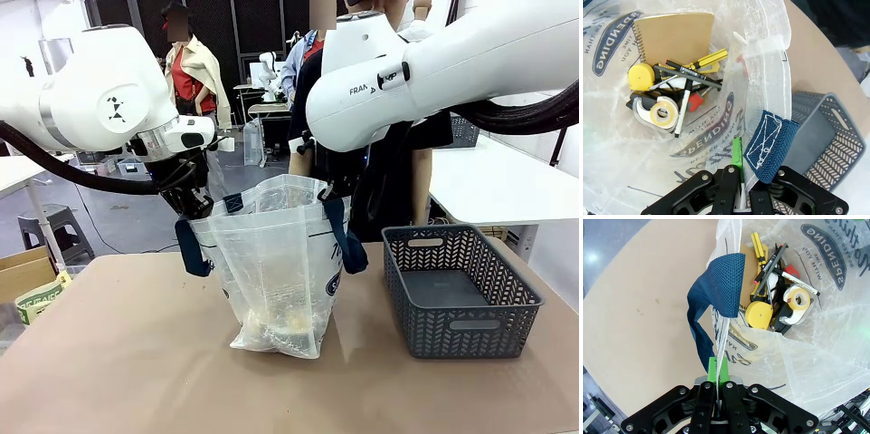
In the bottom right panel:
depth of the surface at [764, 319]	0.329 meters
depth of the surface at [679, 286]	0.363 meters
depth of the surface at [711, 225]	0.337 meters
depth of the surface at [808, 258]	0.281 meters
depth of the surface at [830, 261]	0.230 meters
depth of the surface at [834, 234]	0.184 meters
